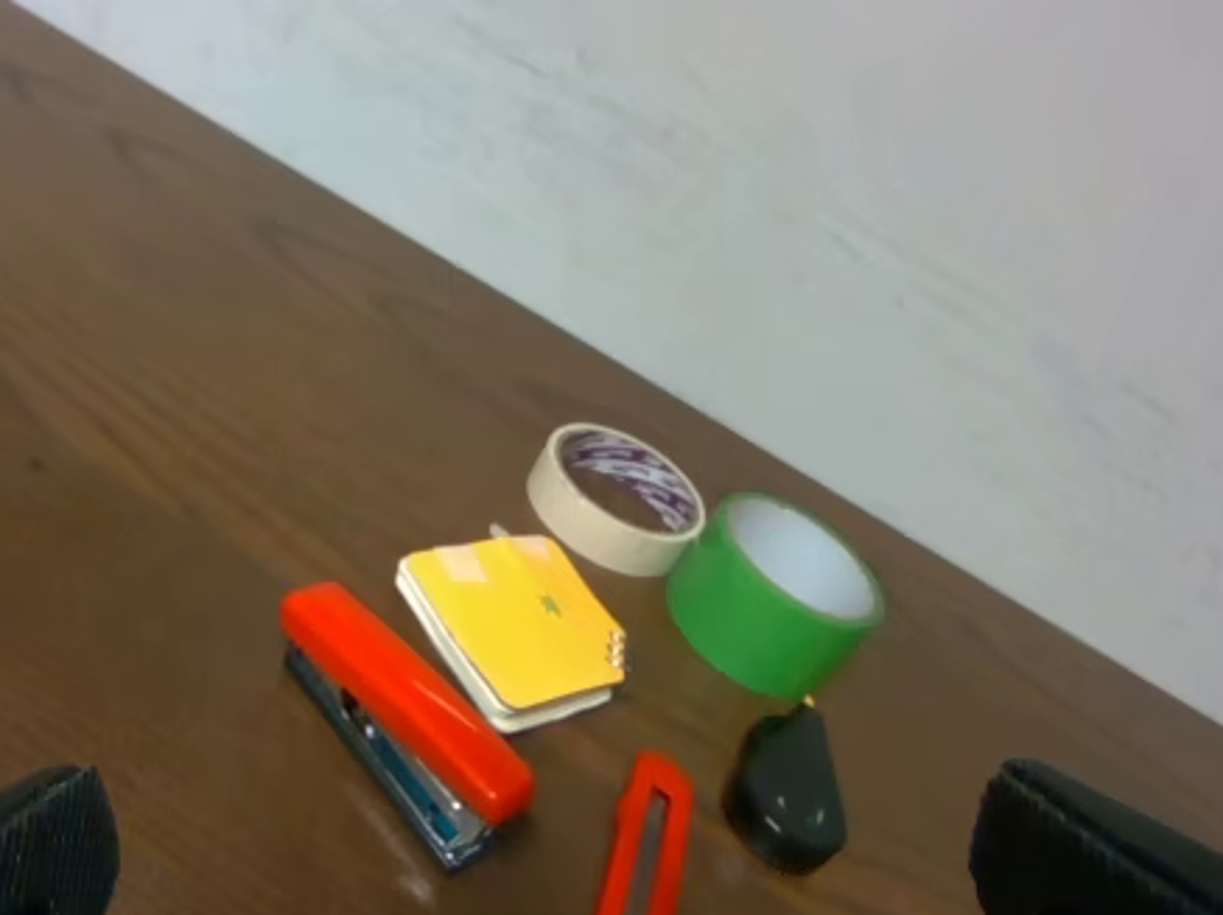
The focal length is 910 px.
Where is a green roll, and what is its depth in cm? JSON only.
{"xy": [773, 589], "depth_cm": 38.4}
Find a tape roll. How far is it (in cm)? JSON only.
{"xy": [591, 451], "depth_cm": 48.3}
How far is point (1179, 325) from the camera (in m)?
0.509
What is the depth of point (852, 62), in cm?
50.6
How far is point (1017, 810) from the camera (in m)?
0.085
